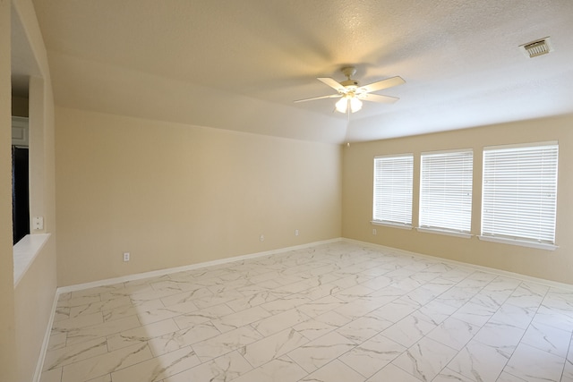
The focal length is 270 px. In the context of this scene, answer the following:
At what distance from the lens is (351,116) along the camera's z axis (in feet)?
17.0

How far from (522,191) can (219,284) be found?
16.2 ft

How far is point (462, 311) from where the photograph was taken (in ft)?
10.3

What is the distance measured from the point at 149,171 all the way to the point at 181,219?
0.92 meters

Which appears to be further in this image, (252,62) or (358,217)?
(358,217)

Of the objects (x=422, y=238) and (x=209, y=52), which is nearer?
(x=209, y=52)

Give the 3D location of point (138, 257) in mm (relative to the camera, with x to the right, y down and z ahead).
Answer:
(-2281, 1020, 4102)

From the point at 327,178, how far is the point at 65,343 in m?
5.39

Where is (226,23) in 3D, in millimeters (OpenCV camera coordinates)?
(-496, -1375, 2188)

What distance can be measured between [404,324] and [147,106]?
429 cm

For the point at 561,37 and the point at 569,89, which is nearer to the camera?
the point at 561,37

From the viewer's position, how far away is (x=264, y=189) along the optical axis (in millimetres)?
5465

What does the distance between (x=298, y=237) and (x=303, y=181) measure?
1.29 metres

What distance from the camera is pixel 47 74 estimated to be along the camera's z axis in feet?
9.12

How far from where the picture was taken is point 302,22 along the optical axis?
2152 mm

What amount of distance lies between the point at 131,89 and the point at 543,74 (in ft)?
16.3

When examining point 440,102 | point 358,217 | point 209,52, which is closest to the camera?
point 209,52

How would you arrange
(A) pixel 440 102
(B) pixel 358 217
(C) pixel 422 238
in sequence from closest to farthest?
1. (A) pixel 440 102
2. (C) pixel 422 238
3. (B) pixel 358 217

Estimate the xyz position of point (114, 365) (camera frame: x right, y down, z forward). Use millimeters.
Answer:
(-1397, 1416, 2160)

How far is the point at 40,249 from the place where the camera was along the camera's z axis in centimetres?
221

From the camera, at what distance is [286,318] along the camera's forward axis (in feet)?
9.69

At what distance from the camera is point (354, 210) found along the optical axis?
6602 millimetres

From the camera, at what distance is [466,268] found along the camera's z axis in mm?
4691
